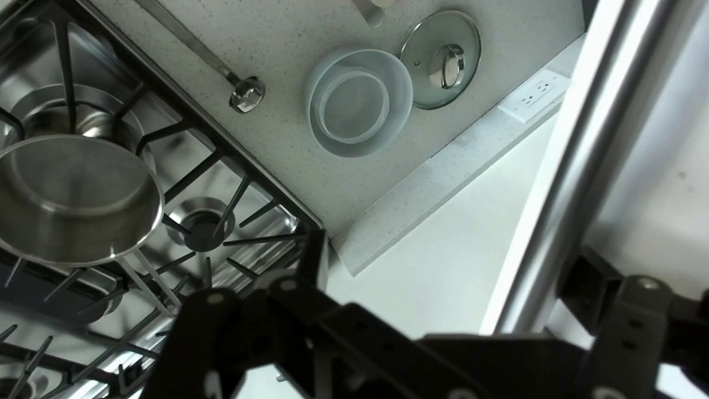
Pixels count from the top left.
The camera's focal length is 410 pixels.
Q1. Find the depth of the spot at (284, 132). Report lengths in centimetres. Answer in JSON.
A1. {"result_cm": 65.9}

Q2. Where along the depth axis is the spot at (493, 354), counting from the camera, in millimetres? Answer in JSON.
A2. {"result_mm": 91}

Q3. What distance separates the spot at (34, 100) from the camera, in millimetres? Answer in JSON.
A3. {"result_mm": 496}

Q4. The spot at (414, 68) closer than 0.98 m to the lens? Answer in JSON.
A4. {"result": true}

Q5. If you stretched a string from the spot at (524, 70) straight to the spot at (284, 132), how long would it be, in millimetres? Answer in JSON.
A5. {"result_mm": 494}

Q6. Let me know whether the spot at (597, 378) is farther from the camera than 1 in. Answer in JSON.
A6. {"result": true}

